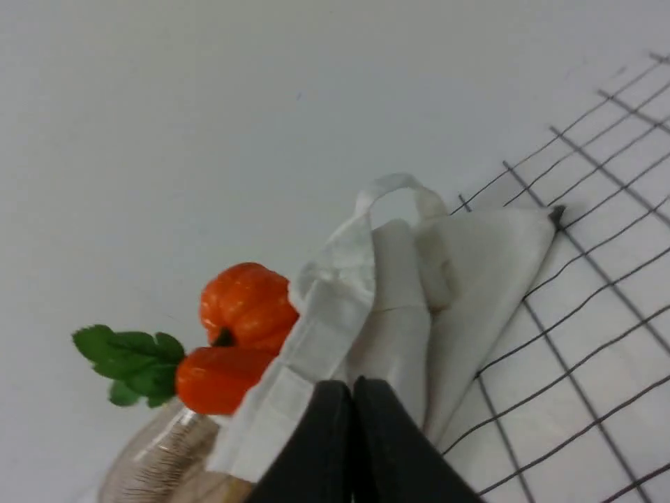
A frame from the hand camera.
Input: Please tell me the depth of the bag at pixel (403,301) as seen from the camera.
a: 94 cm
b: 62 cm
c: 143 cm
d: 41 cm
Output: d
Input: Camera distance of the spot at pixel (638,470)?
a: 49 cm
b: 30 cm
Output: b
Input: What is the Euclidean distance between the spot at pixel (458,56) and the pumpkin at pixel (246,304)?
a: 16 cm
b: 30 cm
c: 101 cm
d: 55 cm
Output: b
Input: Okay, how far behind the spot at pixel (644,339) does the spot at pixel (42,73) sit?
a: 37 cm
b: 17 cm
Output: b
Input: Is it the case that the spot at pixel (216,268) lies farther from the camera than the spot at pixel (668,231)?
a: No
b: Yes
Output: b
Input: Determine whether the pumpkin at pixel (246,304) or the spot at pixel (124,175) is closer to the camera.
a: the pumpkin at pixel (246,304)
b: the spot at pixel (124,175)
Output: a
Input: Tell me the distance from the camera to the spot at pixel (458,56).
a: 122 cm
b: 26 cm
c: 266 cm
d: 56 cm
Output: d
